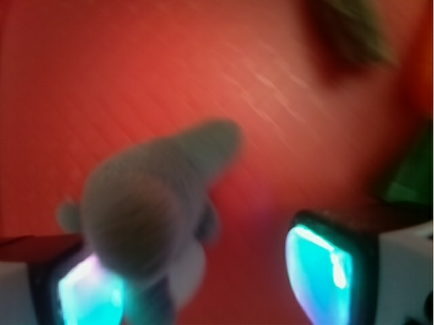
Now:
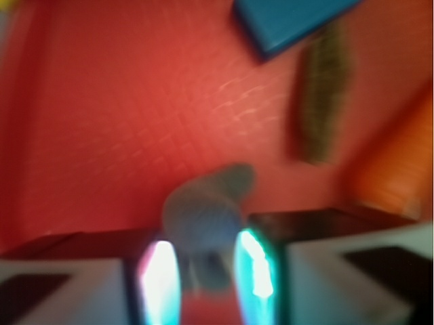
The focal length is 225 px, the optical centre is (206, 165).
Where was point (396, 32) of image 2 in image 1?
out of view
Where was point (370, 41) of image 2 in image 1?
out of view
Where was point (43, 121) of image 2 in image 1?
out of view
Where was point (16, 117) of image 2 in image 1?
out of view
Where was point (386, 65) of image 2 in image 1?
out of view
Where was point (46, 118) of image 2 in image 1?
out of view
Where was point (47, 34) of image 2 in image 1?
out of view
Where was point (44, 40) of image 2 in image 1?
out of view
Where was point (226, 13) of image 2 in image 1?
out of view
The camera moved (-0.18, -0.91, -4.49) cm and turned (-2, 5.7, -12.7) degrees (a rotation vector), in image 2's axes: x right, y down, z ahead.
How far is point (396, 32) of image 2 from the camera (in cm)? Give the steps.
Same point in image 1: out of view, so can't triangulate
Depth by eye ≈ 10.7 cm
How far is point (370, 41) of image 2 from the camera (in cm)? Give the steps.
Same point in image 1: out of view, so can't triangulate
Depth by eye ≈ 10.8 cm
